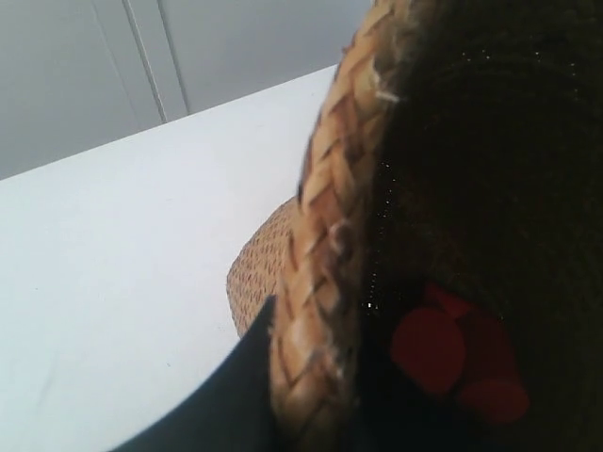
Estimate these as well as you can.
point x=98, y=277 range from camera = 51.8 cm
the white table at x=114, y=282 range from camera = 51.3 cm
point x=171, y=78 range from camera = 68.1 cm
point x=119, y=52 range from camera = 61.9 cm
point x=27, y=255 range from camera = 54.2 cm
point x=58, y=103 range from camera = 62.2 cm
